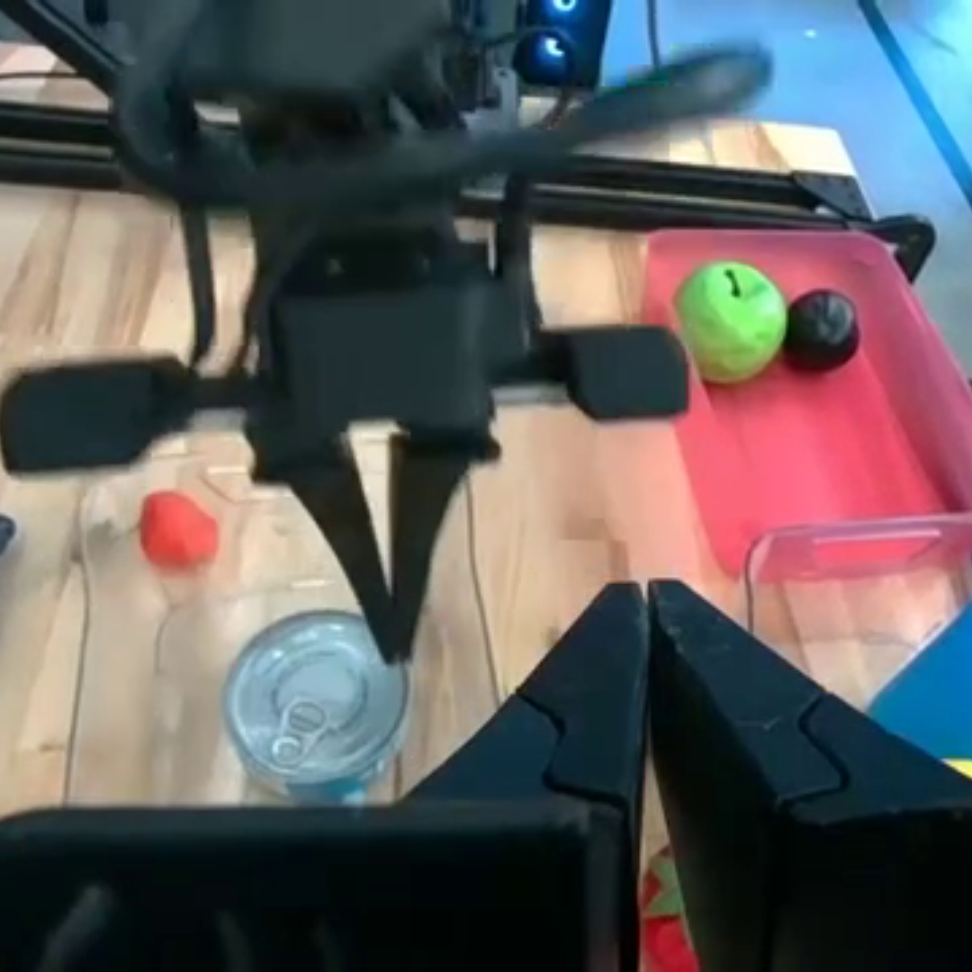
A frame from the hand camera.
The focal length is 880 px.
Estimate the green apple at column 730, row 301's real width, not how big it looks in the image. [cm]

I'd estimate 6.9cm.

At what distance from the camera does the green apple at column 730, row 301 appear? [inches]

Roughly 22.5in from the viewpoint.

